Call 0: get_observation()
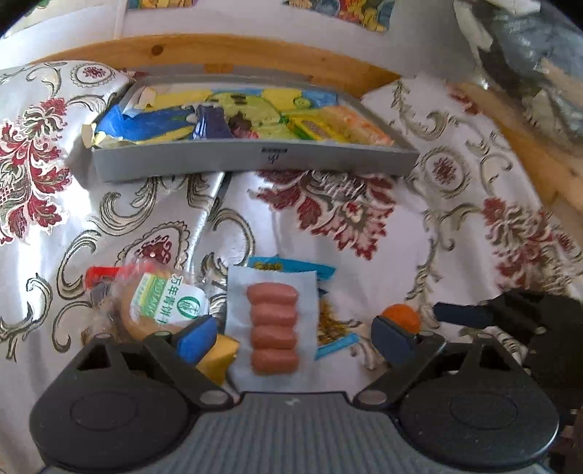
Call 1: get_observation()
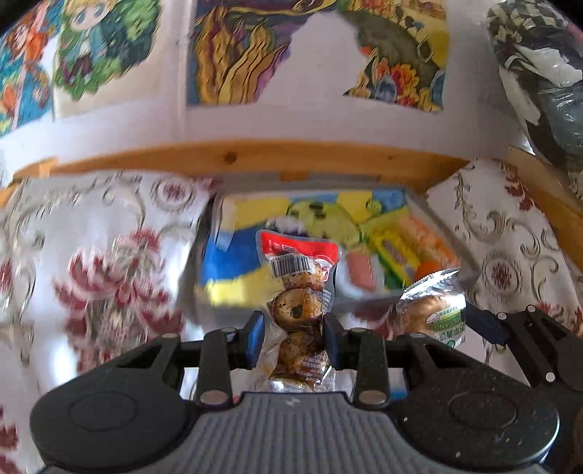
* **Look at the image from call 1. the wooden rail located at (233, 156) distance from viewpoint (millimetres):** 413
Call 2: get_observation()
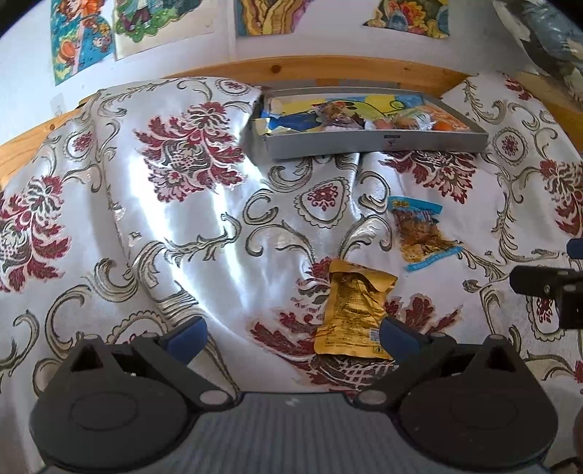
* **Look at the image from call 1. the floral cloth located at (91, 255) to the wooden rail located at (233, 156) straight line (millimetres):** 268
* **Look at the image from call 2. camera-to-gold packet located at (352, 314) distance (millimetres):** 206
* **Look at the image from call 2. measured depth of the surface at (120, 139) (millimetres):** 260
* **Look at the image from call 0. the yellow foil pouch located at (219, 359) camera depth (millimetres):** 150
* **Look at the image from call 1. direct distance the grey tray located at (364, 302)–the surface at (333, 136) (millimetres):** 347
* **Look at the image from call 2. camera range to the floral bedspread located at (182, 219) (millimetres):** 264
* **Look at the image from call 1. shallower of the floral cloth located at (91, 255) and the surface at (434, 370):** surface at (434, 370)
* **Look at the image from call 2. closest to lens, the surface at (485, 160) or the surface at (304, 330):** surface at (304, 330)
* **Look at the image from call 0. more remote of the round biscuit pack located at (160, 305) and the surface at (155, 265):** surface at (155, 265)
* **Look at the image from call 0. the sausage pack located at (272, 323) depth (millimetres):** 175
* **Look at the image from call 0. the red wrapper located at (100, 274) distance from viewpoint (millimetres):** 158
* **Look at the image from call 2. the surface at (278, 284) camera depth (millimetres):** 239
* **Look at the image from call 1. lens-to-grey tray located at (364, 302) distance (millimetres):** 278
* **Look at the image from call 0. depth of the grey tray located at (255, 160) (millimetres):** 233
